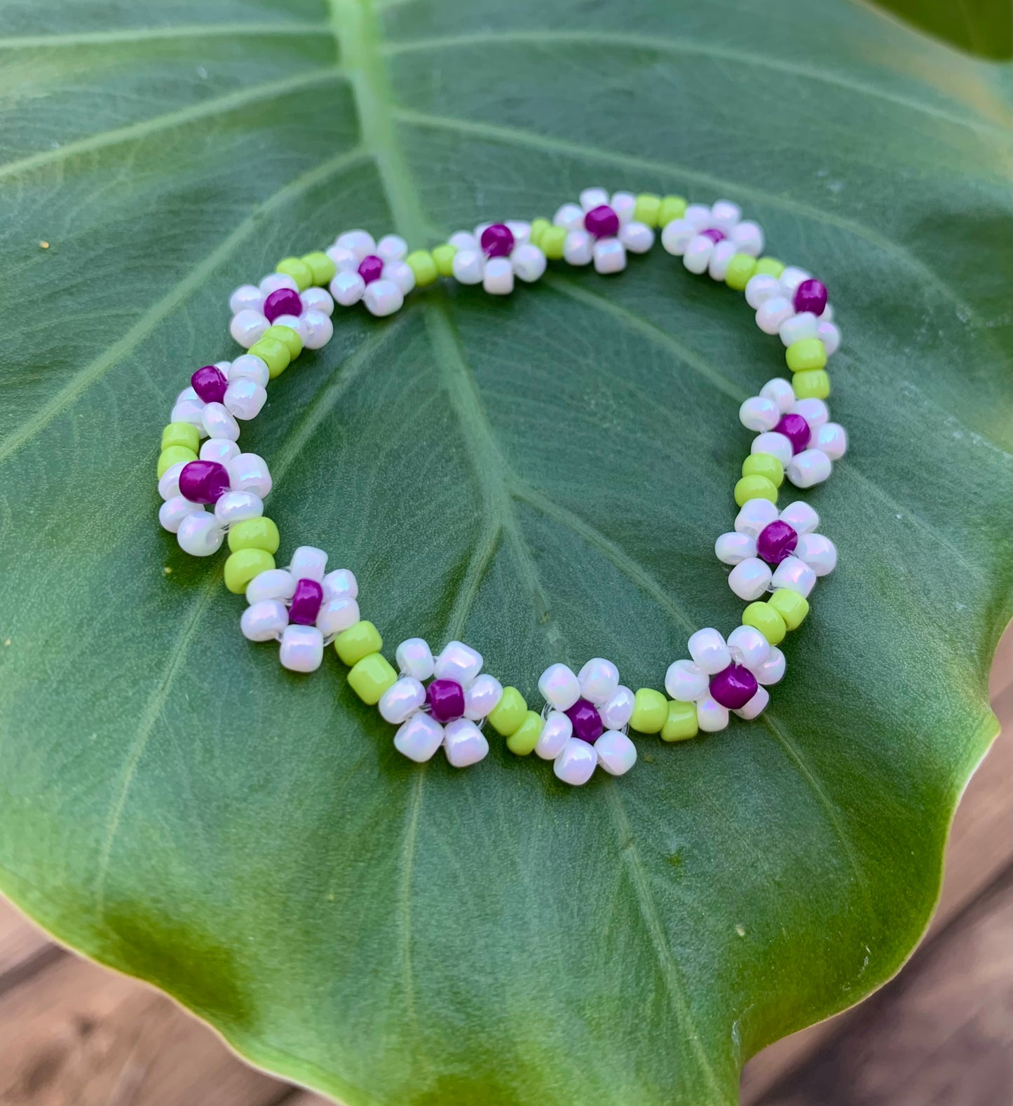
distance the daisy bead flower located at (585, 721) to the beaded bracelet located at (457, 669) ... 12 millimetres.
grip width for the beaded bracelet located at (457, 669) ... 60 millimetres.
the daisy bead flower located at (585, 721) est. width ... 10 millimetres.
